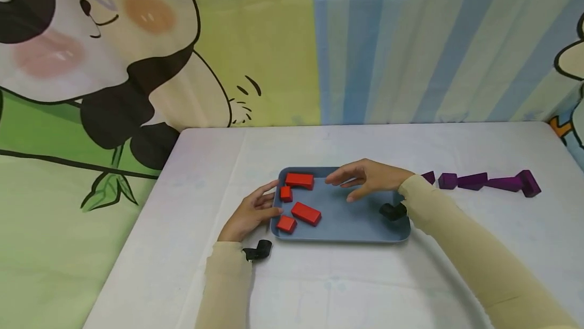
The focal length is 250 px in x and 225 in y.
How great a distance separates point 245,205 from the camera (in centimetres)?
49.3

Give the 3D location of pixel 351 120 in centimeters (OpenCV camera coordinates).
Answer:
(16.3, -13.2, 67.6)

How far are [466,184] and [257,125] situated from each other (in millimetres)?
553

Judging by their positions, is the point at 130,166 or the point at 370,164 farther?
the point at 130,166

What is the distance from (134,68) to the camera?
0.618 metres

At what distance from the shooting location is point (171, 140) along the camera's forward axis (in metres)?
0.740

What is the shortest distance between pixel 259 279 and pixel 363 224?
0.773 ft

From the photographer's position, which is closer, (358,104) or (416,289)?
(416,289)

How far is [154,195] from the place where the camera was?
2.051 ft

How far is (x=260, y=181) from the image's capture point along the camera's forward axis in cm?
60.9

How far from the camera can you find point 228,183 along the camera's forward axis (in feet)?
2.034

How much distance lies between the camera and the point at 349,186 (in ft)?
1.680

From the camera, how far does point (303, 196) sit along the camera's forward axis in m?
0.568

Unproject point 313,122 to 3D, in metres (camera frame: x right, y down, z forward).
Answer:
(0.062, -0.128, 0.700)

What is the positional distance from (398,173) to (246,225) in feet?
0.949

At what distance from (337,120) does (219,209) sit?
396 mm

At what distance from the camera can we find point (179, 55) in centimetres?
57.8

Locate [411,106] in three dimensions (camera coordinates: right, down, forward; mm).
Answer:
(303, -161, 620)

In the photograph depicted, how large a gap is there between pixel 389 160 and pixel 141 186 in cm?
61.3

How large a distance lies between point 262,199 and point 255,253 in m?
0.126

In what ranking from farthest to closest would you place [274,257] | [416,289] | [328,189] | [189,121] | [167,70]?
[189,121] > [167,70] > [328,189] > [274,257] > [416,289]

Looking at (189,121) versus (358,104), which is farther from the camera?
(189,121)

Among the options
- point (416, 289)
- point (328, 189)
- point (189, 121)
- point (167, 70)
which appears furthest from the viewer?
point (189, 121)
